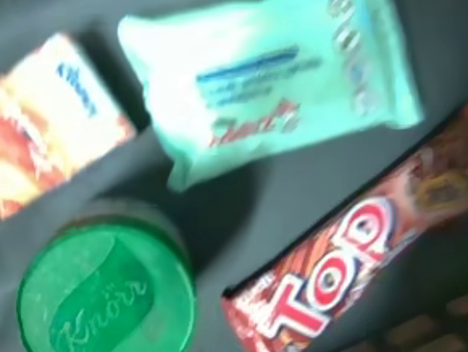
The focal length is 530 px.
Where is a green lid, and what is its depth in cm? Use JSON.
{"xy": [107, 291], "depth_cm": 19.1}
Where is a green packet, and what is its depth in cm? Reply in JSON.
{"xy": [275, 73], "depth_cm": 24.8}
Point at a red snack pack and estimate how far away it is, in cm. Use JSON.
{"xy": [462, 167], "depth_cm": 27.3}
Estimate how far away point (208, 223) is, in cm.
27.7
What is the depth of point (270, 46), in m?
0.247
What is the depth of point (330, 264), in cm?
27.0
